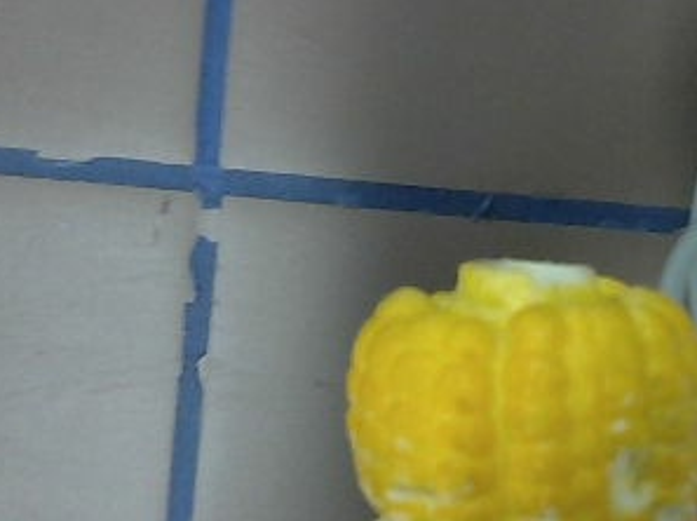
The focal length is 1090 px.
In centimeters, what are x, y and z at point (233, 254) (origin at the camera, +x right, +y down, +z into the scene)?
(-4.2, -0.2, 41.1)

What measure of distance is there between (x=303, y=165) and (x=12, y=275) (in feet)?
0.379

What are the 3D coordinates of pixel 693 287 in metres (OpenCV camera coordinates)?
(0.101, 0.008, 0.312)

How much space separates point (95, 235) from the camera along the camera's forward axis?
0.413 metres

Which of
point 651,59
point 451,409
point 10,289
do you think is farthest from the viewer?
point 10,289

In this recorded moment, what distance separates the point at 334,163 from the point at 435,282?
0.192 feet

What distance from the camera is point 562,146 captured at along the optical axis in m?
0.398

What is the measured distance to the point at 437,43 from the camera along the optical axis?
15.55 inches

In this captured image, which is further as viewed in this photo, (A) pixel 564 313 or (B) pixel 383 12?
(B) pixel 383 12

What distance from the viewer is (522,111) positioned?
1.303ft

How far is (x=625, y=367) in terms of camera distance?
4.94 inches

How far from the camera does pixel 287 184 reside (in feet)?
1.331

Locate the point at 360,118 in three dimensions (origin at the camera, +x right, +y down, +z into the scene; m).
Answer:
(0.004, -0.052, 0.401)

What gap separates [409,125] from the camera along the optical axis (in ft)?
1.312

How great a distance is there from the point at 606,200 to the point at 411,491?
11.44 inches

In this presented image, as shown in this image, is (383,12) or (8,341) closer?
(383,12)

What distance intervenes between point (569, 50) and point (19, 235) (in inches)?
8.42

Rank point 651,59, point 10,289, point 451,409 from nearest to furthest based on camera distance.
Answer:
point 451,409 → point 651,59 → point 10,289

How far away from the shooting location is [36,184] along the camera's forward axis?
41.1 cm

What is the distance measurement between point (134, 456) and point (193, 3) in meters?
0.171

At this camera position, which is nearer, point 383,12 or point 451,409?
point 451,409

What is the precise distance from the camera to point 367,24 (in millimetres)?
395

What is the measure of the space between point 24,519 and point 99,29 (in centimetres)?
18.8
